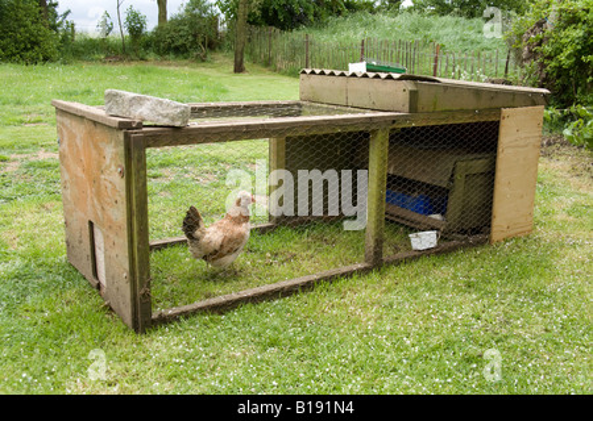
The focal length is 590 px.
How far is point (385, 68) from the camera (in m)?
5.141
